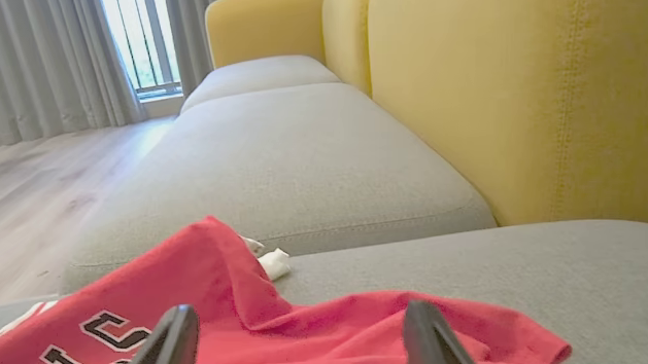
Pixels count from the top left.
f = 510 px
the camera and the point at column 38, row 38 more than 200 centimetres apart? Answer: Yep.
